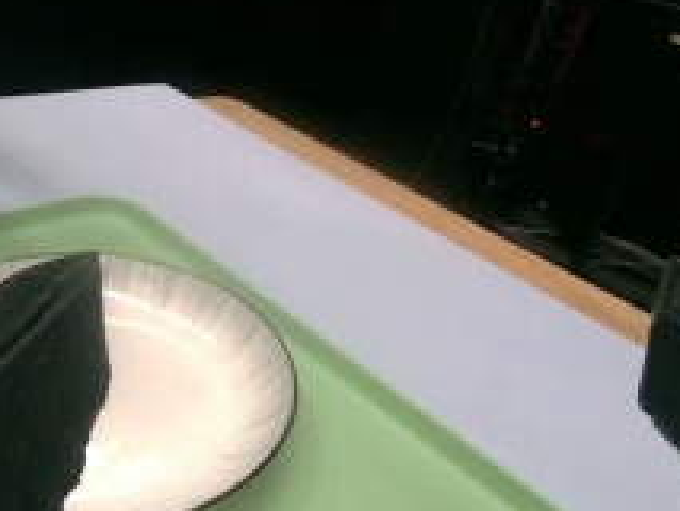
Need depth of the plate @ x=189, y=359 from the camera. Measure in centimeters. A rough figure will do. Approximately 34 cm.
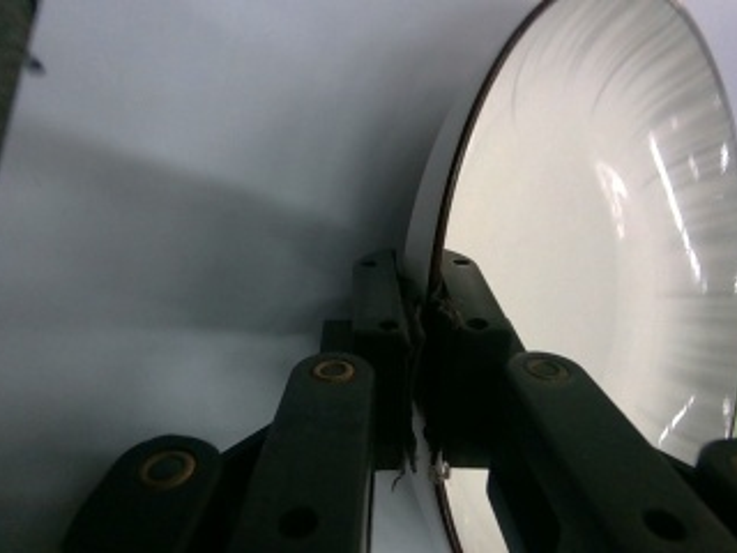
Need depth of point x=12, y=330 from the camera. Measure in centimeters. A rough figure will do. Approximately 8 cm.
